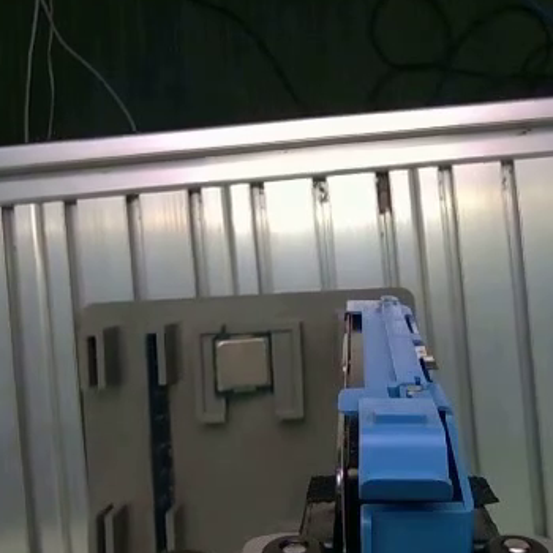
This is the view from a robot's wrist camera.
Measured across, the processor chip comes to 34 mm.
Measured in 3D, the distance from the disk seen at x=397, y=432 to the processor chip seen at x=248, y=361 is 267 mm.
